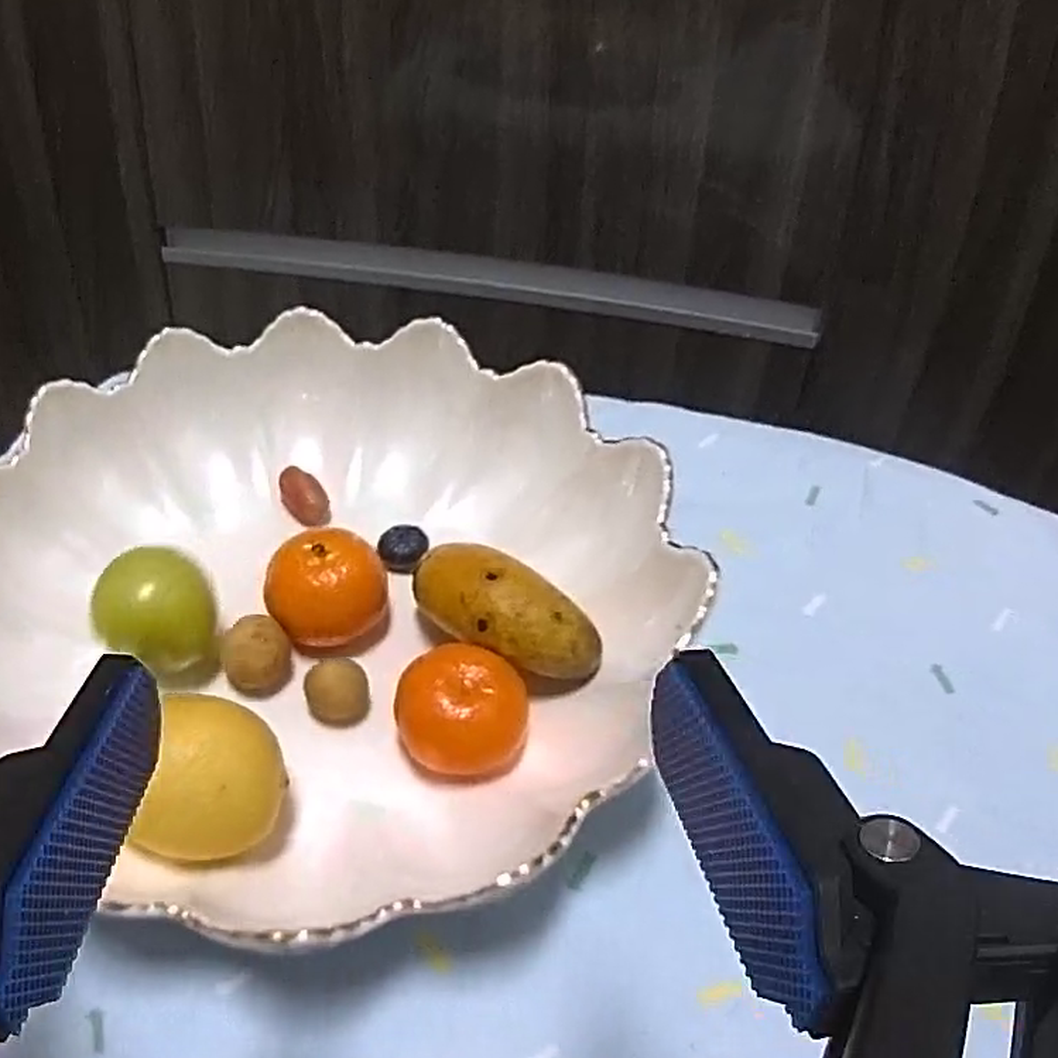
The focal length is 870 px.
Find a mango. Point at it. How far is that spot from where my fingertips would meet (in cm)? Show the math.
Where the fingertips would meet: at (411, 675), depth ≈ 12.9 cm
Mango: at (506, 595), depth ≈ 29.2 cm
Ahead = object depth − fingertip depth = 29.2 − 12.9 = 16.3 cm
Right of the fingertips ≈ 3.4 cm
Down from the fingertips ≈ 1.8 cm
Total distance = √(ahead² + right² + down²) = √(16.3² + 3.4² + 1.8²) = 16.7 cm
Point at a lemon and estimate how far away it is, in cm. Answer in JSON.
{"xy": [204, 774], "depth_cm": 23.5}
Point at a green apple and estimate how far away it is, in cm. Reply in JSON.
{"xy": [150, 609], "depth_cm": 29.6}
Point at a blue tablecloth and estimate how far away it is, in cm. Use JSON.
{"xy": [884, 591], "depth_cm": 34.7}
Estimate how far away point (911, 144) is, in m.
0.534
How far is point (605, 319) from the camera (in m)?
0.699
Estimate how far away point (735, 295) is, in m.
0.655
